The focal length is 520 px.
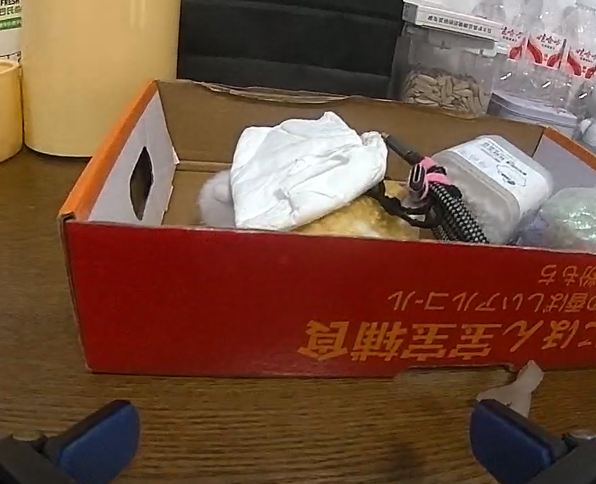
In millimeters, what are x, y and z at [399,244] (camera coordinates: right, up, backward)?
(35, -1, -177)

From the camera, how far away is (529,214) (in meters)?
0.29

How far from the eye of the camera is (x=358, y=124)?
38.9cm

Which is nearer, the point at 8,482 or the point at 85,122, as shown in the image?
the point at 8,482

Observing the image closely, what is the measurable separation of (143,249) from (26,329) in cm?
9.7

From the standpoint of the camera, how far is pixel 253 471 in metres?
0.17

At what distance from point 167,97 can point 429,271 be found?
25.4cm

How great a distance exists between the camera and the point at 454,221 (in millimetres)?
225

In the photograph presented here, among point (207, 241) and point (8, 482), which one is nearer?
point (8, 482)

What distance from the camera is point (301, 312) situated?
189 millimetres

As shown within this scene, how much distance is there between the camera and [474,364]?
0.22m

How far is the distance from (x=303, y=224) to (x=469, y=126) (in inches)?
9.68

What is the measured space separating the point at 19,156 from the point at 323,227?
0.31 m

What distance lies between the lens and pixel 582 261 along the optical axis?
0.19 m

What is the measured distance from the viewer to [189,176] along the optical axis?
0.38m

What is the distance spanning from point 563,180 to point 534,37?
0.32 meters

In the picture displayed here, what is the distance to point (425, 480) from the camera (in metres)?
0.17

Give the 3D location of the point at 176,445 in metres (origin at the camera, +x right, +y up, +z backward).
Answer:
(-0.044, -0.072, -0.173)

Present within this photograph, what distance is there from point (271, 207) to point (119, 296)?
3.01 inches

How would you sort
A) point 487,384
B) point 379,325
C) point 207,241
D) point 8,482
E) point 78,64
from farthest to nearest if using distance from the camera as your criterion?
point 78,64, point 487,384, point 379,325, point 207,241, point 8,482

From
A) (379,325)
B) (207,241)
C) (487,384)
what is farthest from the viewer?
(487,384)

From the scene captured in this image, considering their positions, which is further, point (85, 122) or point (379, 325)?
point (85, 122)

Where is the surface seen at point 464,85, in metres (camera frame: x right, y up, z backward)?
(0.180, 0.173, -0.530)
